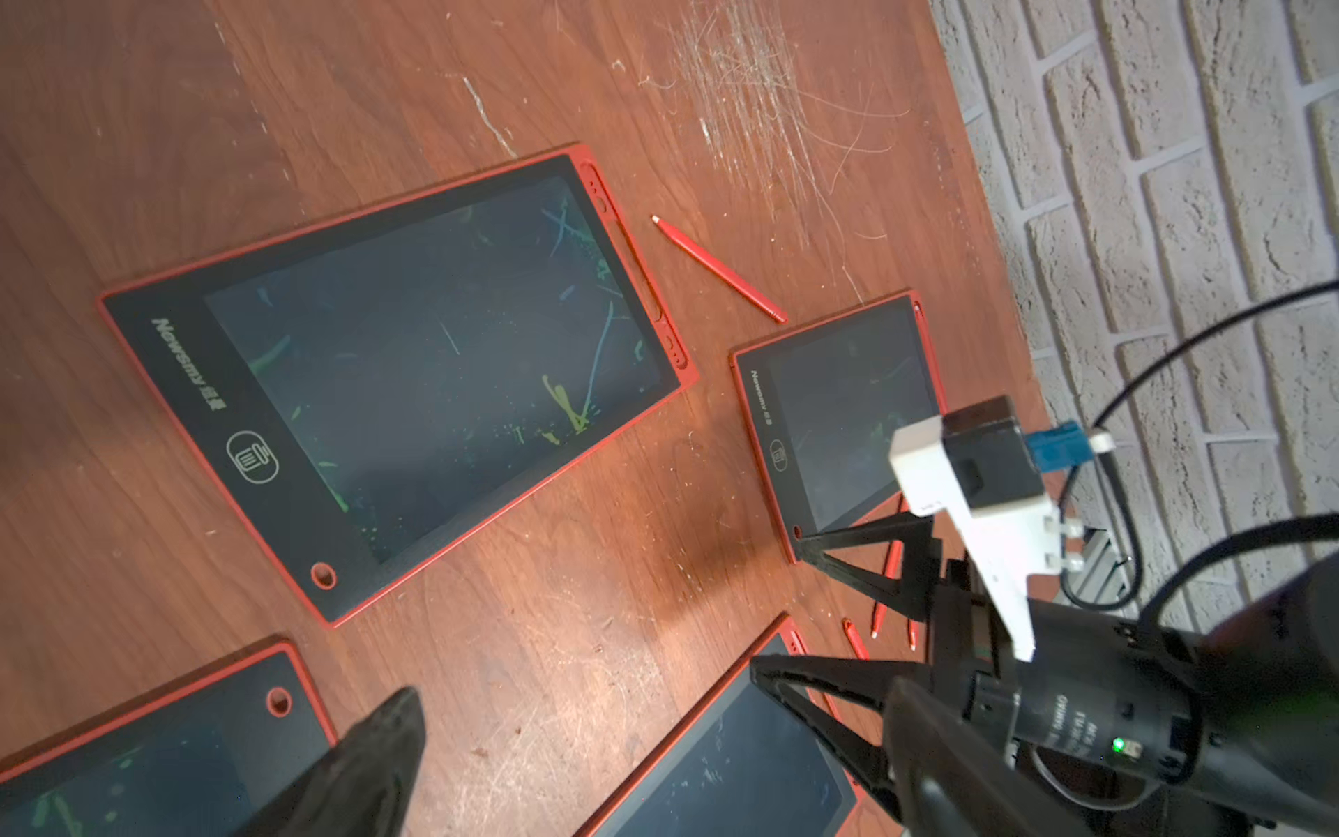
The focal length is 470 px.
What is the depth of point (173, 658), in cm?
17.3
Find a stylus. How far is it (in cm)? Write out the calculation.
Location: (671, 231)
Edge pixels: (651, 216), (788, 321)
Apparent size = √((788 - 651)² + (321 - 216)²) = 173 px
Actual size ≈ 11.5 cm
Depth = focal length · actual size / apparent size = 470 · 11.5 / 173 = 31.2 cm
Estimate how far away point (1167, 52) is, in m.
0.388
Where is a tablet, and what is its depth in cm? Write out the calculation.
Location: (388, 364)
Edge pixels: (209, 468), (612, 199)
Apparent size = √((612 - 209)² + (468 - 199)²) = 485 px
Actual size ≈ 22.1 cm
Depth = focal length · actual size / apparent size = 470 · 22.1 / 485 = 21.4 cm
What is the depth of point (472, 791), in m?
0.217
